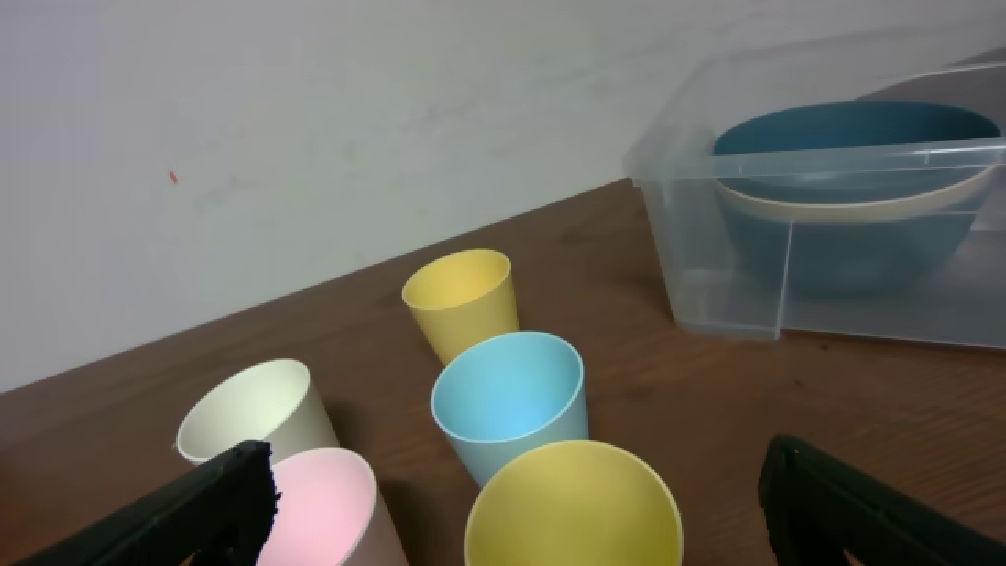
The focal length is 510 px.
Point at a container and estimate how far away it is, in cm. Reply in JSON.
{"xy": [815, 162], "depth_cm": 25.7}
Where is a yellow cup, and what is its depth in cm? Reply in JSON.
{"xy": [574, 508], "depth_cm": 21.4}
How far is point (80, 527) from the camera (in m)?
0.36
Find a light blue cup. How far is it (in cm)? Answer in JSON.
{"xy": [508, 401], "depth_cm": 29.6}
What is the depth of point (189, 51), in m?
0.48
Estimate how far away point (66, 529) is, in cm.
36.4
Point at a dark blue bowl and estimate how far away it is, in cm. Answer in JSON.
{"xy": [846, 257], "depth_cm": 28.7}
